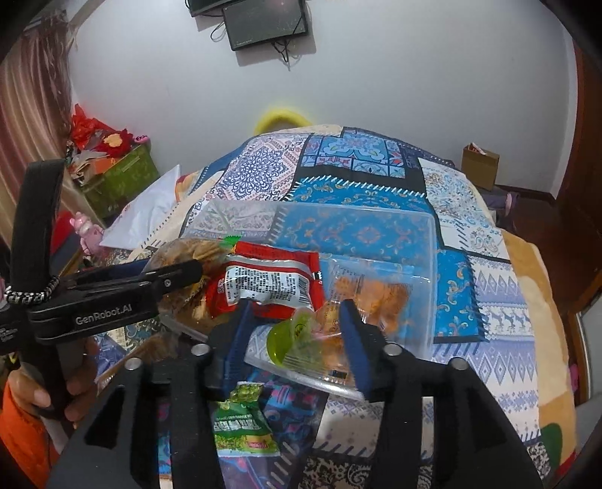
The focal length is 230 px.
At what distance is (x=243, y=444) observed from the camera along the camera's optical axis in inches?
5.26

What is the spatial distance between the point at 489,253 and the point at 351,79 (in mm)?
1097

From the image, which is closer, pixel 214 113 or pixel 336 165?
pixel 336 165

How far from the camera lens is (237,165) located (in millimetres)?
435

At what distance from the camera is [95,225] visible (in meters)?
0.752

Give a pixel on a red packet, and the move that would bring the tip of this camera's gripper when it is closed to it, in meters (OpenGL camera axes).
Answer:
[271, 282], offset (-0.021, 0.007, -0.077)

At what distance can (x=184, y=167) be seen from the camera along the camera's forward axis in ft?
4.702

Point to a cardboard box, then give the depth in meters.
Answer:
(482, 166), 0.789 meters

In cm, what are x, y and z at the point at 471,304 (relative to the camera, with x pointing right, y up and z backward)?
(17.9, -5.5, -18.1)

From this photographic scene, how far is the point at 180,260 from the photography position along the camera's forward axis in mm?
185

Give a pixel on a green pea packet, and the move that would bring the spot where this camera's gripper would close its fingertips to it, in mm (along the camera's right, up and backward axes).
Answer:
(241, 421), offset (-42, -95, -10)

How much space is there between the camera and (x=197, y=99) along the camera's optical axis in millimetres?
1076

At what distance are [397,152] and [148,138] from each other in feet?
5.286

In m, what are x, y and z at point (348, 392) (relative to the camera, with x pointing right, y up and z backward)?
(0.031, -0.081, -0.112)

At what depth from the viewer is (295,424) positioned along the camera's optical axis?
0.149m

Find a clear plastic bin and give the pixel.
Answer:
(425,233)

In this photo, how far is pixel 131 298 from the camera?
10.2 centimetres

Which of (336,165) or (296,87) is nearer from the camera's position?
(336,165)

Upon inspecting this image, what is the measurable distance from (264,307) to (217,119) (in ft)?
4.367

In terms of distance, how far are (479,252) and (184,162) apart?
165.6cm

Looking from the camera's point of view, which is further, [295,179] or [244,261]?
[295,179]
